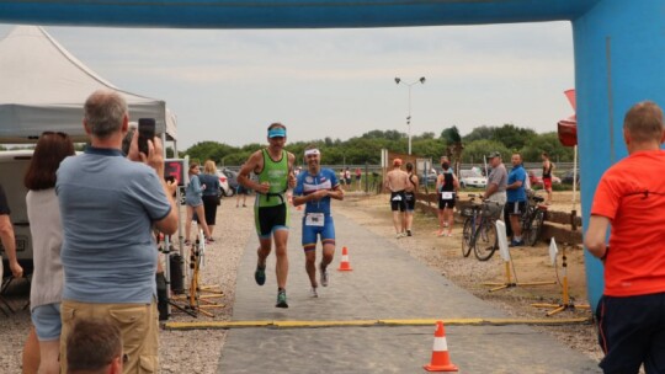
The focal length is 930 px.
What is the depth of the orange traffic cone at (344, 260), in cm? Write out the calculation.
Edges: (345, 246), (345, 271)
Actual span ≈ 39.4 cm
Span in the image = 271 − 246 = 25 px
Depth = focal length × actual span ÷ span in the image = 930 × 39.4 ÷ 25 = 1465.7 cm
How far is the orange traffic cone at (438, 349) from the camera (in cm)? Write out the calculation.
Edges: (437, 321), (453, 372)
Actual span ≈ 40.2 cm
Span in the image = √((453 − 437)² + (372 − 321)²) = 53 px
Depth = focal length × actual span ÷ span in the image = 930 × 40.2 ÷ 53 = 705.4 cm
